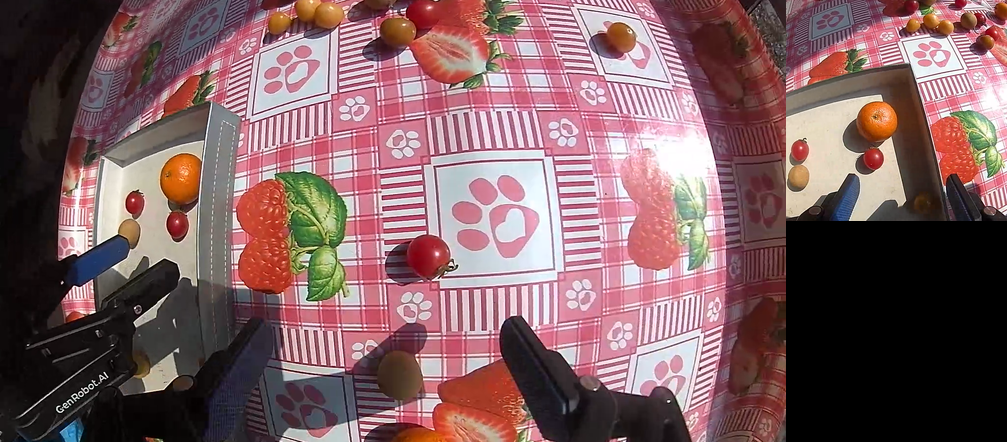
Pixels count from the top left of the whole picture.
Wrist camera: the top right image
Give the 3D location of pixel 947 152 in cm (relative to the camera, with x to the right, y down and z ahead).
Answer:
(5.6, 4.5, 17.7)

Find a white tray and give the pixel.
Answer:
(912, 98)

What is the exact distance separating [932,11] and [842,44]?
0.494 ft

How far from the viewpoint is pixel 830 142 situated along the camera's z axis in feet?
0.594

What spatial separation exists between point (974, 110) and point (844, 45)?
0.193 metres

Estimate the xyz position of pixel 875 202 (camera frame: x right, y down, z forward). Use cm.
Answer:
(-2.3, 9.5, 15.9)

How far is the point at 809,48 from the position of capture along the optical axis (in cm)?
22.9

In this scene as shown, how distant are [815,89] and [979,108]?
0.627ft

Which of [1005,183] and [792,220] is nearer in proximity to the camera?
[792,220]

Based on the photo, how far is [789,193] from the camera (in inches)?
6.40

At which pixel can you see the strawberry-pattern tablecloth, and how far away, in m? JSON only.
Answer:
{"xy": [998, 87], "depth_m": 0.201}

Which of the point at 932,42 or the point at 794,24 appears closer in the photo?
the point at 932,42

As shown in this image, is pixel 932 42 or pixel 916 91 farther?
pixel 932 42

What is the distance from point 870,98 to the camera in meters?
0.197

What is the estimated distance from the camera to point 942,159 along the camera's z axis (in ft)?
0.573

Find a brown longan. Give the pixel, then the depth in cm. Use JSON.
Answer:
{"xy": [798, 176], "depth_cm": 14.9}

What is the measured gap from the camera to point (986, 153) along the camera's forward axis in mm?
174

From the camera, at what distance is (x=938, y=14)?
24.2 cm

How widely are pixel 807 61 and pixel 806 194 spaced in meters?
0.181

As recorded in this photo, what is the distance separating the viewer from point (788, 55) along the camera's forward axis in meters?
0.229
